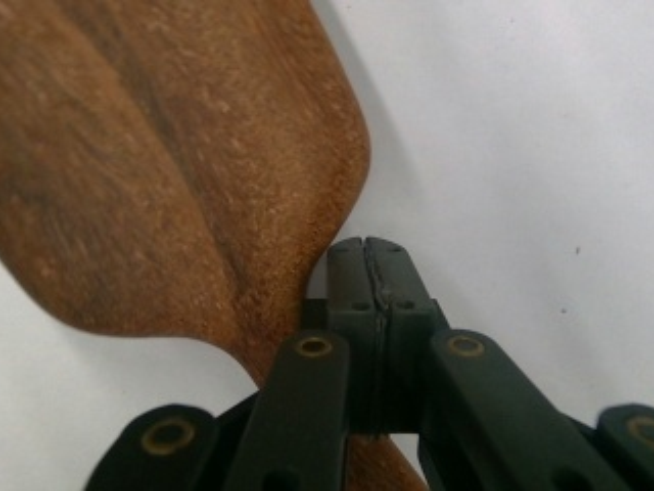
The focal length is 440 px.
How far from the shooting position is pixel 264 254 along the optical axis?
0.100 m

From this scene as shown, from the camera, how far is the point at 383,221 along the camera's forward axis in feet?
0.378

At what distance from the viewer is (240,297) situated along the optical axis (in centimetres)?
10.1

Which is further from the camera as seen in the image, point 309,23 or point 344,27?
point 344,27

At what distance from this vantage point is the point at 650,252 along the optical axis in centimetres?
12.0

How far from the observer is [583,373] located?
0.391ft

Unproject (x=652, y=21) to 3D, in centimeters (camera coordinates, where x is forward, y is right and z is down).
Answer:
(12.2, 9.0, -6.2)

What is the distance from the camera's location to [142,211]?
10.0 cm

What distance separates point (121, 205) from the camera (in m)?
0.099

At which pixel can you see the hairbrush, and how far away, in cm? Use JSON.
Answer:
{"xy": [129, 162], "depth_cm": 9.9}

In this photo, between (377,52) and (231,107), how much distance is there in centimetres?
4.8

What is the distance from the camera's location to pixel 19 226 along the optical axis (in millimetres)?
98

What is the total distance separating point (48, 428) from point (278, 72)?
0.111m

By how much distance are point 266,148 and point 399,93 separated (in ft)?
0.148

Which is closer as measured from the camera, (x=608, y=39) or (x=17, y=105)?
(x=17, y=105)

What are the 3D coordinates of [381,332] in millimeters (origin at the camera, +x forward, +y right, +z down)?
(78, 10, 15)

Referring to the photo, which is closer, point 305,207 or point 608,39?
point 305,207
